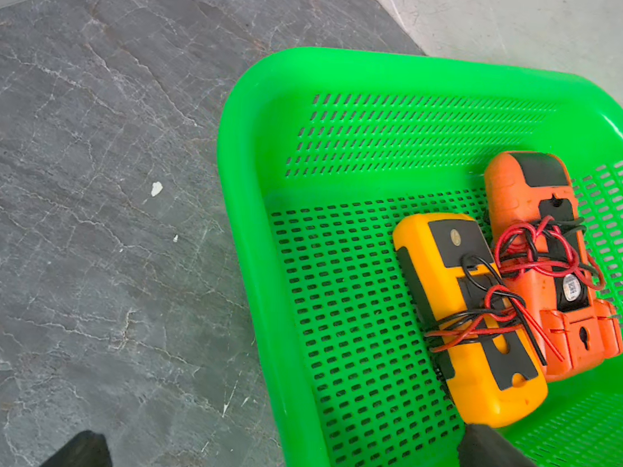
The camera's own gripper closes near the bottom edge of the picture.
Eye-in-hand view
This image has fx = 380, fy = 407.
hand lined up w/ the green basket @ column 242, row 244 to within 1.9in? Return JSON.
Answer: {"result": true}
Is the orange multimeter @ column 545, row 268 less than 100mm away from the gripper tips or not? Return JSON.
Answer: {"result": false}
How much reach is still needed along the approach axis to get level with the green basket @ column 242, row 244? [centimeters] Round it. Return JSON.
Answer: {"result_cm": 7}
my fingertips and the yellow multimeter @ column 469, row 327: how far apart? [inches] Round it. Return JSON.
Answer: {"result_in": 7}
